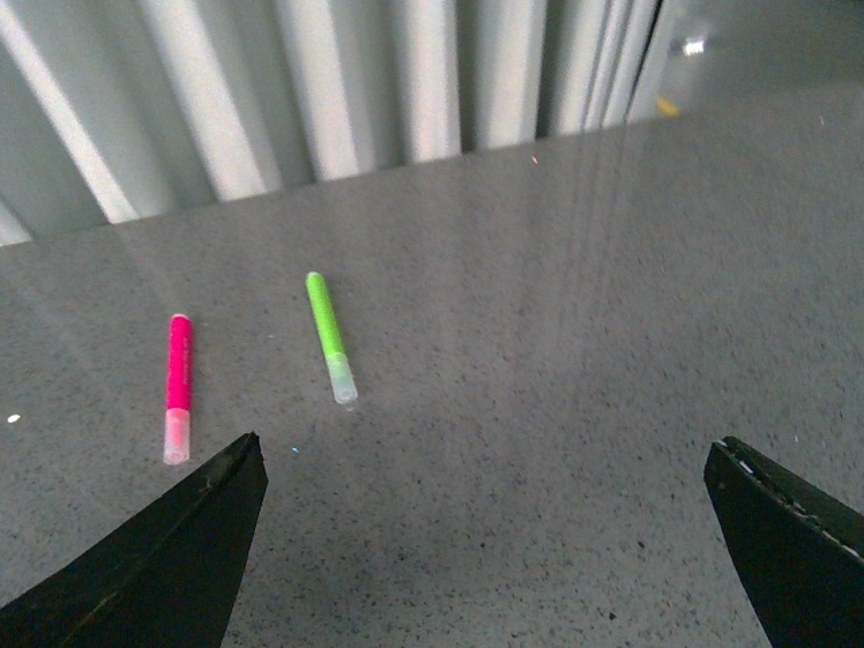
With respect to the gripper, is the lime-green marker located on the left or on the right?
=> Left.
With respect to the gripper, is the pink pen located on the left or on the right?
=> Left.
Along the approach direction, how far must the gripper still advance to reach the lime-green marker?
=> 12.5 in.
how much further does the gripper need to advance to be level with the pink pen
=> 9.4 in.
